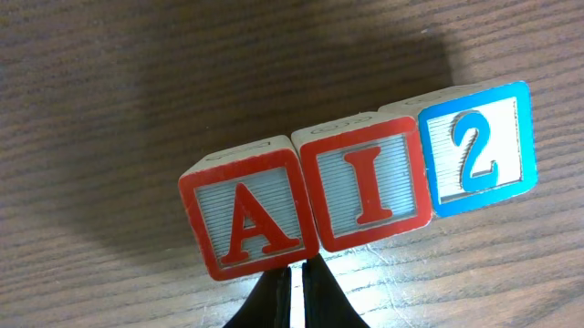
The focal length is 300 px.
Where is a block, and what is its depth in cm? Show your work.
Position in the image: (244, 195)
Edge pixels: (192, 225), (307, 194)
Span in the image = sqrt((307 - 192)**2 + (225 - 194)**2) = 119 px
True span ~ 3.0 cm
Depth = focal length * true span / span in the image = 300 * 3.0 / 119 = 7.6 cm
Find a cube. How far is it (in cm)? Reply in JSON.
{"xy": [475, 123], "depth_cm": 7.4}
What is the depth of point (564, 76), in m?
0.105
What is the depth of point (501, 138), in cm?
7.5
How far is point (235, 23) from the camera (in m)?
0.092
